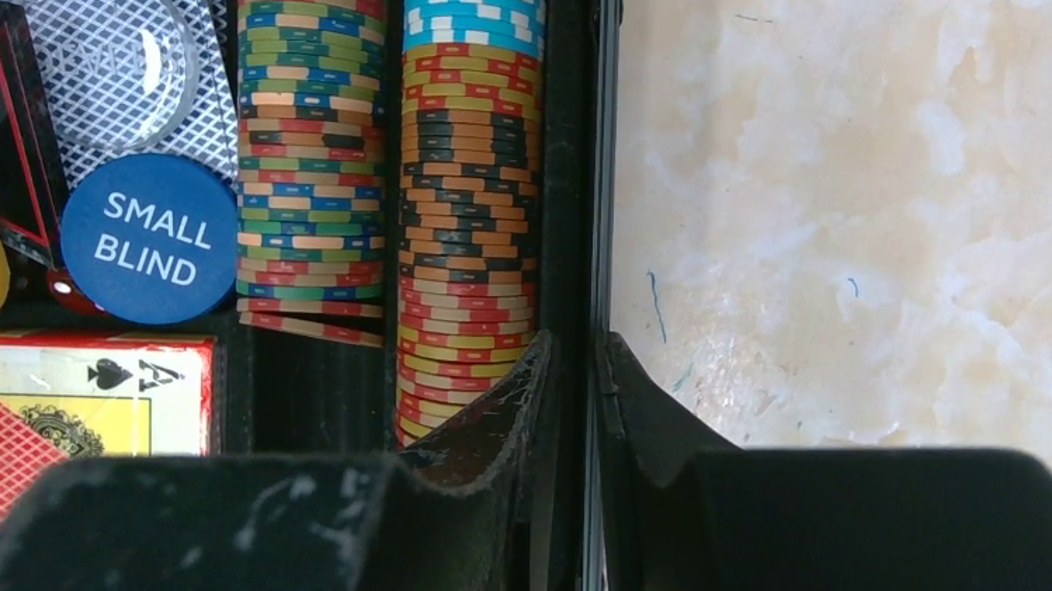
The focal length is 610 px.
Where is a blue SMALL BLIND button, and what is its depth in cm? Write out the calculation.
Pixel: (148, 237)
Endpoints: (148, 153), (148, 323)
Span in the image = 323 - 153 = 170 px
Real span ≈ 4.8 cm
Distance from the camera = focal length × real span / span in the image = 610 × 4.8 / 170 = 17.2 cm
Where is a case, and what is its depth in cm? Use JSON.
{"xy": [579, 87], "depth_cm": 16.5}
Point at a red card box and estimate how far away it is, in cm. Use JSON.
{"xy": [99, 400], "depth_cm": 17.5}
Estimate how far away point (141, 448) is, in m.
0.176
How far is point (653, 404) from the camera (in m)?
0.096
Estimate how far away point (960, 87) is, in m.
0.200
